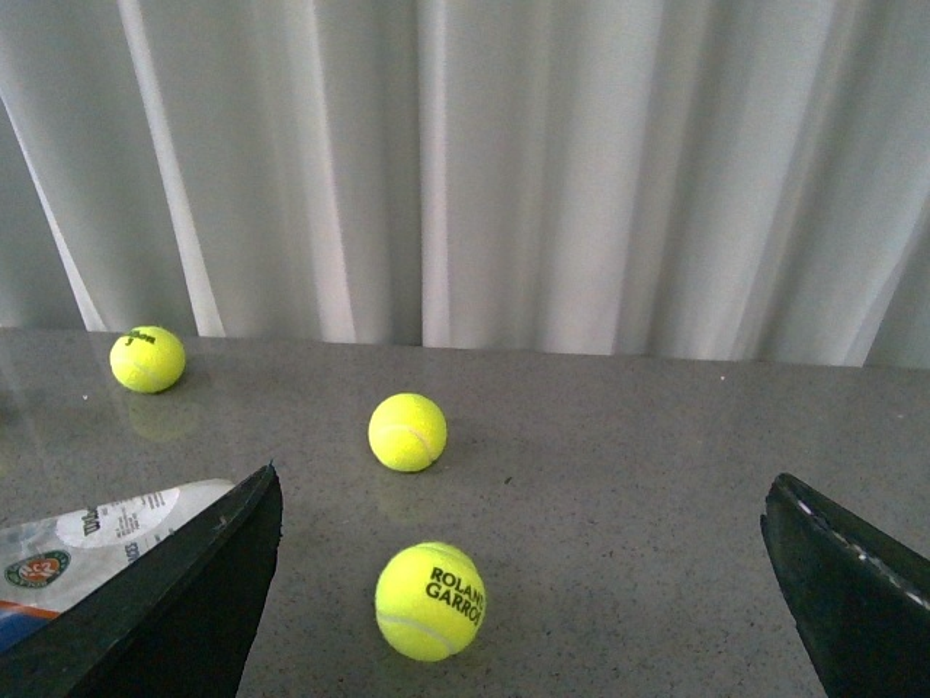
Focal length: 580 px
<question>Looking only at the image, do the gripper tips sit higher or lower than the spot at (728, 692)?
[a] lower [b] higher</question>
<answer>b</answer>
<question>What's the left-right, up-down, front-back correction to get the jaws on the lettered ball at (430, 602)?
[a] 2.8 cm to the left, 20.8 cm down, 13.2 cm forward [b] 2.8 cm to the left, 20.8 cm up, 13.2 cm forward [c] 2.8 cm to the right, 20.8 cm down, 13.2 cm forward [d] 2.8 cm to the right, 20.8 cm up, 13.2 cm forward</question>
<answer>a</answer>
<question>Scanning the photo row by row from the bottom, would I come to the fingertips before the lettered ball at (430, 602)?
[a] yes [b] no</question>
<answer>b</answer>
